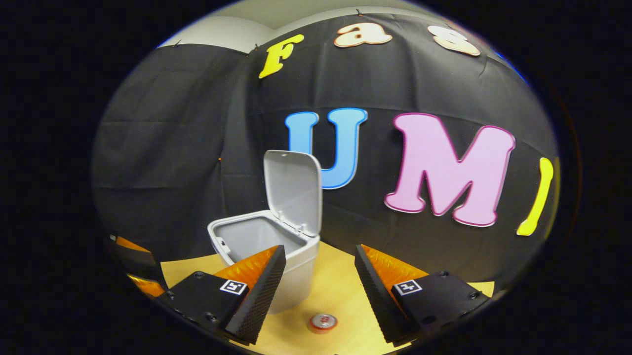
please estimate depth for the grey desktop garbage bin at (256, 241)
About 0.40 m.
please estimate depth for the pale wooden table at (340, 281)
About 0.45 m.
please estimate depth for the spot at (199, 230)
About 0.81 m.
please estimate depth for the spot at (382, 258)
About 0.11 m.
